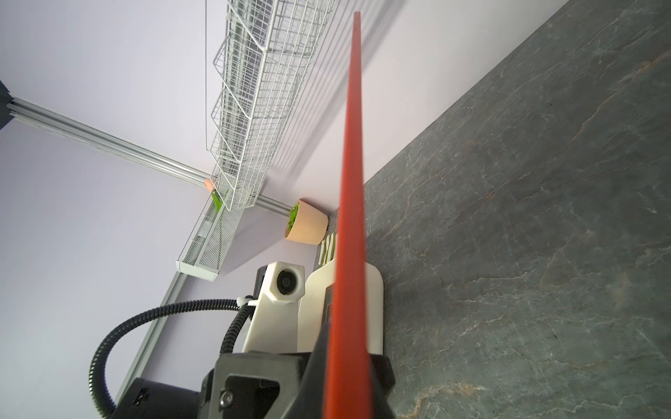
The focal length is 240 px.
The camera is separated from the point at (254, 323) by 175mm.
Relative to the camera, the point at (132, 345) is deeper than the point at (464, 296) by 294mm.
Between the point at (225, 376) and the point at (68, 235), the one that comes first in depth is the point at (225, 376).
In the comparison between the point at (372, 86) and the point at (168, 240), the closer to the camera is the point at (372, 86).
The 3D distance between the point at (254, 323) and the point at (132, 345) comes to 652mm.
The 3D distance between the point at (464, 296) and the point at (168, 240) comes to 766mm.
